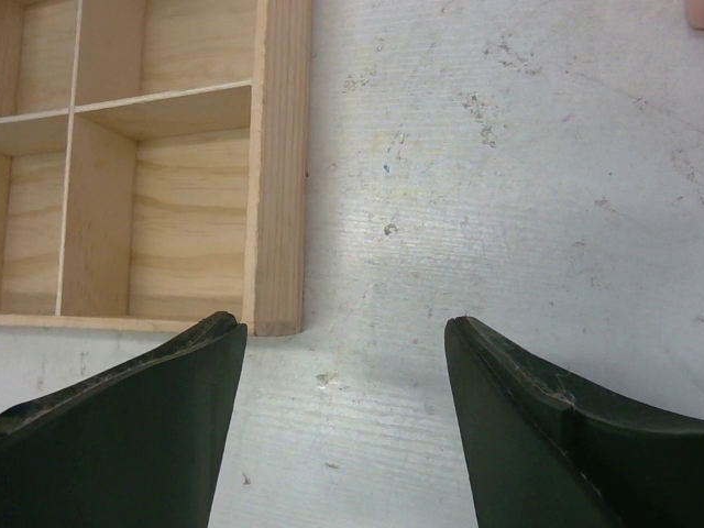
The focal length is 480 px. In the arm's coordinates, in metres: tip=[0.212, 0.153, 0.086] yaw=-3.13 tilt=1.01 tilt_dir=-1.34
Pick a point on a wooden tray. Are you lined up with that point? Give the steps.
Wooden tray: at (97, 118)
Where the gripper would land, going straight down: (405, 317)
Gap right in the picture: about -0.155 m
Gap up in the picture: about 0.105 m
Picture right, in the arm's axes = (cos(yaw), sin(yaw)) = (cos(-3.13), sin(-3.13)) = (-1.000, -0.012)
Picture up, in the arm's axes = (-sin(yaw), cos(yaw)) = (0.012, -1.000)
Move = gap right * picture right + gap up * picture up = -0.155 * (-1.000, -0.012) + 0.105 * (0.012, -1.000) = (0.156, -0.103) m
Goal = tip + move = (0.212, 0.153) + (0.156, -0.103) = (0.368, 0.050) m
Length of the move = sqrt(0.156^2 + (-0.103)^2) = 0.187 m
Lined up (within 0.02 m)? 0.187 >= 0.02, so no
